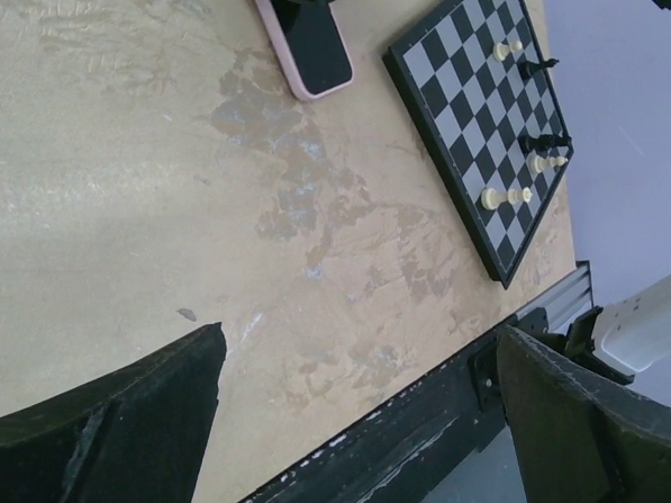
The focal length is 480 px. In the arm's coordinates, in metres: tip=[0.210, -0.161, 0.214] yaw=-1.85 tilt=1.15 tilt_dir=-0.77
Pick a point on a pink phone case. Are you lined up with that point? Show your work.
Pink phone case: at (268, 14)
Going straight down, the gripper lands at: (118, 315)
Offset right in the image ≈ 0.088 m
Offset up in the image ≈ 0.224 m
Image right, in the arm's axes = (cos(yaw), sin(yaw)) = (cos(-1.85), sin(-1.85)) = (-0.276, -0.961)
Image up, in the arm's axes = (-sin(yaw), cos(yaw)) = (0.961, -0.276)
Move = offset right × image right + offset up × image up = 0.088 × (-0.276, -0.961) + 0.224 × (0.961, -0.276) = (0.191, -0.146) m
Goal = tip + move = (0.210, -0.161) + (0.191, -0.146) = (0.401, -0.307) m
Distance to move = √(0.191² + (-0.146)²) = 0.240 m
Lined up (within 0.02 m)? 0.240 ≥ 0.02, so no
